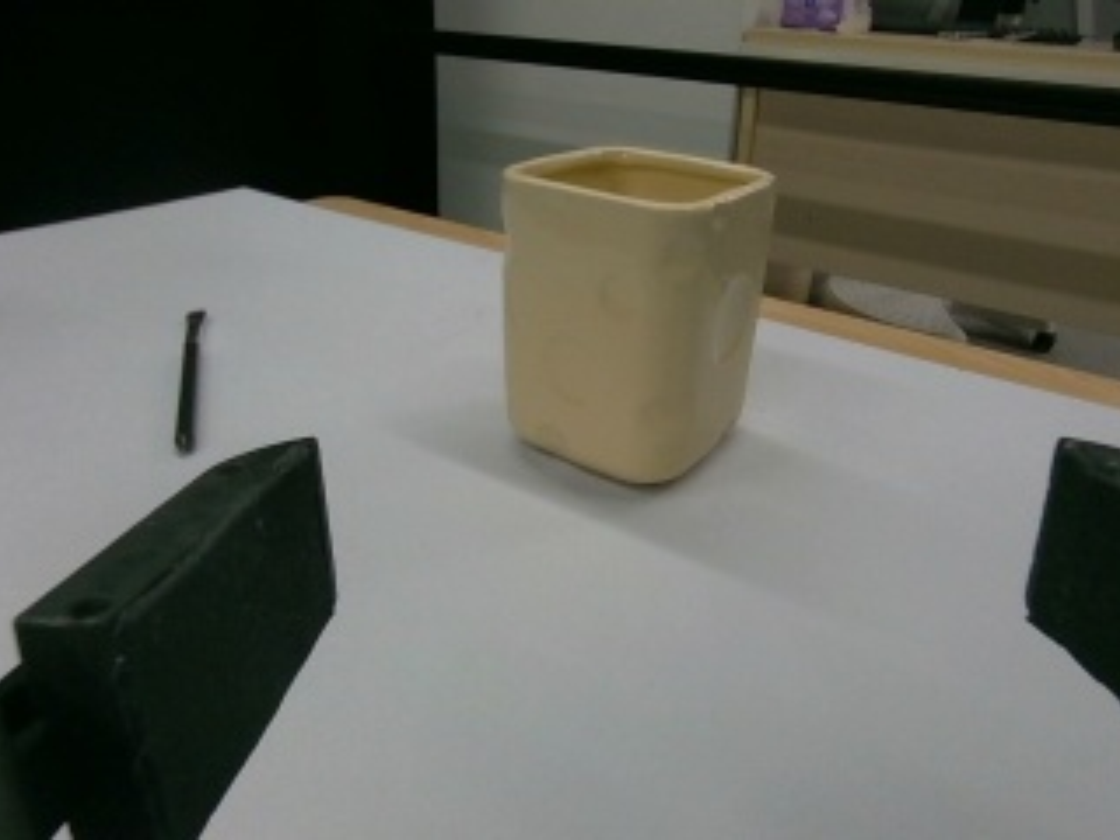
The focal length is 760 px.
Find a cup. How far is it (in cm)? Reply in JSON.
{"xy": [635, 313], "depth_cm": 24.9}
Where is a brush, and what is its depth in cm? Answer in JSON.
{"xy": [190, 379], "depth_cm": 34.3}
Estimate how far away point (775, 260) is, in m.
1.564
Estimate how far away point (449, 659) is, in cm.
21.2
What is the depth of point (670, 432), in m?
0.273
